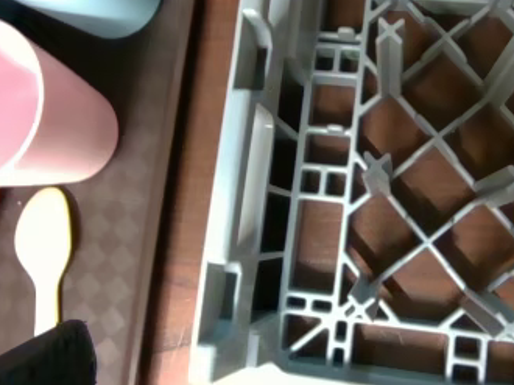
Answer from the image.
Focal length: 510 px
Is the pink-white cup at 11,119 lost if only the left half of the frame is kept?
no
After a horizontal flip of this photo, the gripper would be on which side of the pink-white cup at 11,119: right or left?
left
